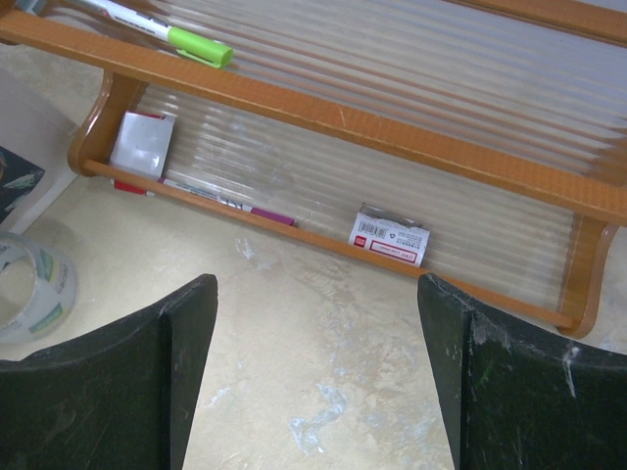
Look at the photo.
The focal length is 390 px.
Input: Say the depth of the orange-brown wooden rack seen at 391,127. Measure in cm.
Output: 23.0 centimetres
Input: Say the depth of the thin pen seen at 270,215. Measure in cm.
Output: 37.2 centimetres
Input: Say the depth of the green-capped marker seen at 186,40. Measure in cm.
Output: 24.0 centimetres
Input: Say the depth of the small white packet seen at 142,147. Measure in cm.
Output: 38.6 centimetres
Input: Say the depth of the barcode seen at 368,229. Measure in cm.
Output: 35.6 centimetres
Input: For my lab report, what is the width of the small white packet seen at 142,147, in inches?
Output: 2.1 inches
